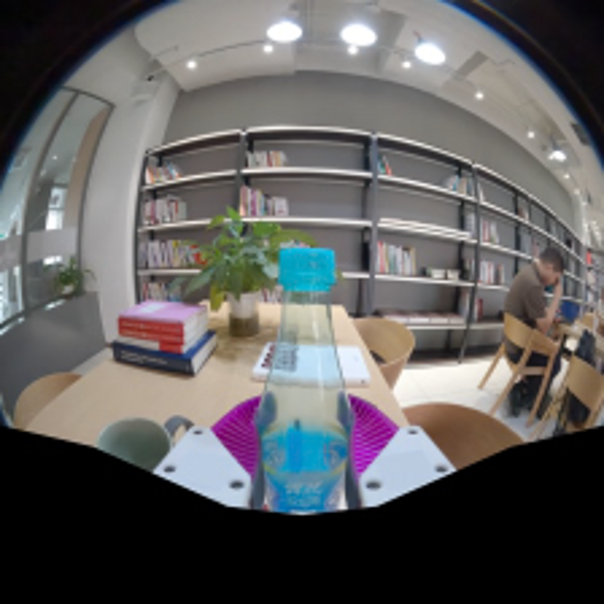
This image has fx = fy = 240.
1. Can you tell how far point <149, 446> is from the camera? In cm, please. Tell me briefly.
Point <149, 446> has a depth from the camera of 18.4 cm.
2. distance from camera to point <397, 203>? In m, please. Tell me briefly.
Point <397, 203> sits 1.918 m from the camera.
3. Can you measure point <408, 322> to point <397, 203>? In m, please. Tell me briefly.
A string stretched from point <408, 322> to point <397, 203> would measure 1.082 m.
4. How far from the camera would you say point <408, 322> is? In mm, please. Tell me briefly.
From the lens, point <408, 322> is about 1887 mm away.
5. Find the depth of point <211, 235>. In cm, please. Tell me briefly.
Relative to the camera, point <211, 235> sits at a depth of 202.3 cm.
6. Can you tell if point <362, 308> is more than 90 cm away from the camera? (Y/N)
Y
